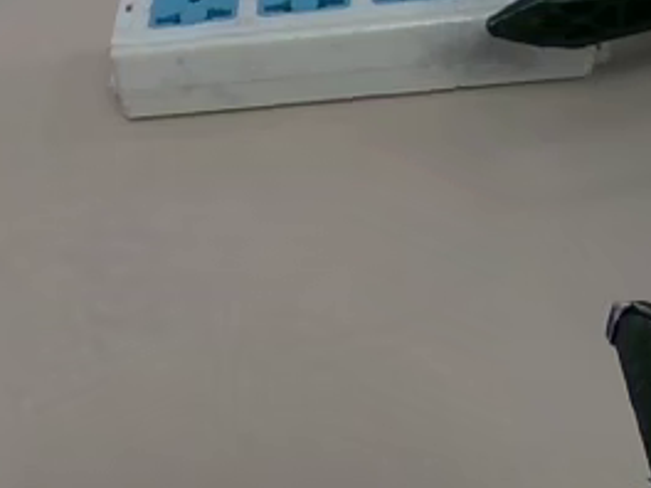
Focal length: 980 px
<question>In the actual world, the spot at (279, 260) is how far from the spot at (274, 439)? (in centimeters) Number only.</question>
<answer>6.9</answer>
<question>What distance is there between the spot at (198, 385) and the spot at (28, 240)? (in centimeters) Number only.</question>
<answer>9.3</answer>
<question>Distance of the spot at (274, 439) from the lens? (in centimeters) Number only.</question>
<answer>27.0</answer>
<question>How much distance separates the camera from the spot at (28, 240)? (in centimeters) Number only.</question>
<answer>33.4</answer>
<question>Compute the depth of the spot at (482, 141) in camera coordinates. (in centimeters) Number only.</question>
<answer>34.8</answer>
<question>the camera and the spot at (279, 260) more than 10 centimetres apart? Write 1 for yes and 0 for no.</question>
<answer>1</answer>
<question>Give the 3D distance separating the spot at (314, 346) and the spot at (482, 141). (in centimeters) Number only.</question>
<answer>10.3</answer>
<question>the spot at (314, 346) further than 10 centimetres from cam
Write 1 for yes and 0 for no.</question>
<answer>1</answer>
